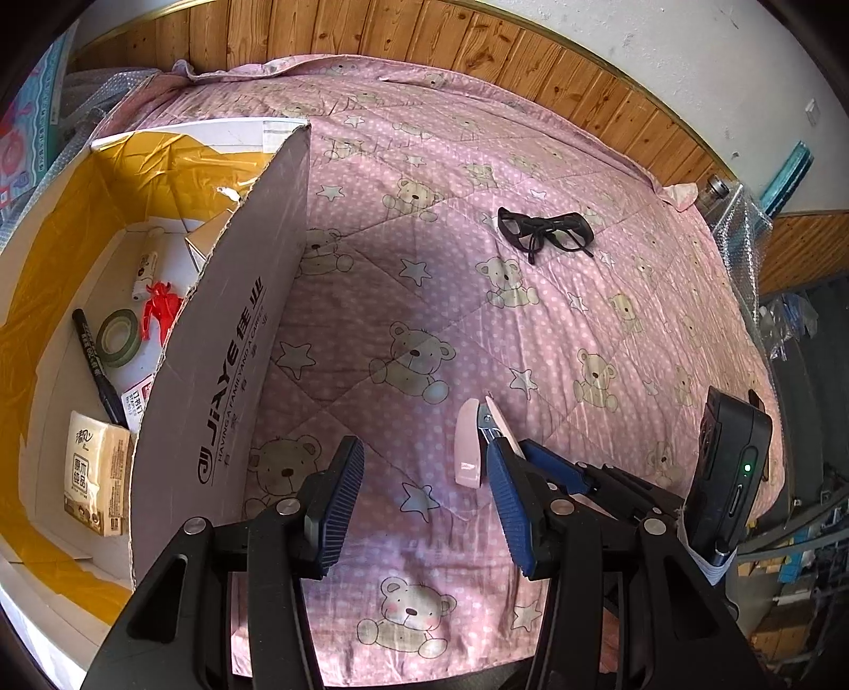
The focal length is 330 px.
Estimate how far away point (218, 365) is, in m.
0.122
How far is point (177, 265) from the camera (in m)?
0.218
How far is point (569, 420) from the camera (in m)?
0.258
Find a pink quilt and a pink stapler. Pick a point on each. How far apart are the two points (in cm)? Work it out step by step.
Pink quilt: at (414, 312), depth ≈ 26.1 cm
Pink stapler: at (478, 417), depth ≈ 23.2 cm
Offset across the image ≈ 9.3 cm
Depth offset = 26.1 - 23.2 = 2.9 cm
Total distance = sqrt(offset across the image^2 + depth offset^2) = sqrt(9.3^2 + 2.9^2) = 9.7 cm
